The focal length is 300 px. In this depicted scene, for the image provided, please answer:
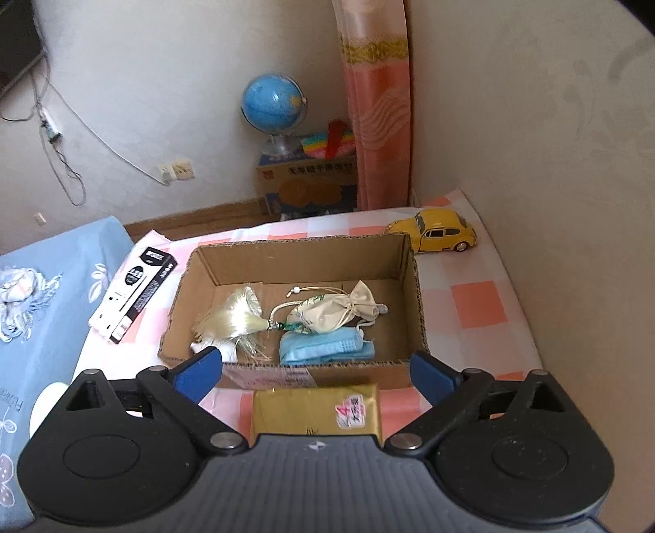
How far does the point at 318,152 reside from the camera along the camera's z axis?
926 mm

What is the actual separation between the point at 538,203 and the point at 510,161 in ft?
0.229

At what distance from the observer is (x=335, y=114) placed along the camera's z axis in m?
1.016

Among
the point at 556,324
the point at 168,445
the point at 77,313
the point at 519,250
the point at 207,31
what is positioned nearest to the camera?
the point at 168,445

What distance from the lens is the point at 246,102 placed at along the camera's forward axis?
82.5 cm

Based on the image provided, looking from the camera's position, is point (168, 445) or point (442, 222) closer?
point (168, 445)

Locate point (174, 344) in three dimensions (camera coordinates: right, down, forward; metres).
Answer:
(-0.131, 0.058, 0.255)

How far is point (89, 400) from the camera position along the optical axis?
6.5 cm

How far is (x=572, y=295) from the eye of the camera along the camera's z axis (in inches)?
7.81

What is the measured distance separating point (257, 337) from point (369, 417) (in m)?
0.145

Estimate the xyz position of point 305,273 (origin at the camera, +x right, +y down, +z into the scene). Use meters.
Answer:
(-0.014, -0.009, 0.333)

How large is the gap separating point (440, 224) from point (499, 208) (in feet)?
0.294

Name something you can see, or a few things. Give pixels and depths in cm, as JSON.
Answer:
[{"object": "yellow toy car", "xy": [436, 233], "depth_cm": 33.7}, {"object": "blue face mask", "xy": [323, 349], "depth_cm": 25.1}, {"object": "globe", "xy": [272, 110], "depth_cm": 82.3}, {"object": "small cloth pouch", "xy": [331, 311], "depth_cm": 26.7}, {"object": "cream tassel", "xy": [233, 315], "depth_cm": 26.1}]

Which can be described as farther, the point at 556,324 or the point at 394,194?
the point at 394,194

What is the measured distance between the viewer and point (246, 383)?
0.256 m

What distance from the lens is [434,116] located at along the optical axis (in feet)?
1.681

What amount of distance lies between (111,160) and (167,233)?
0.475 m

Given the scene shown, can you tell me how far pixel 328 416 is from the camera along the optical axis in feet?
0.645
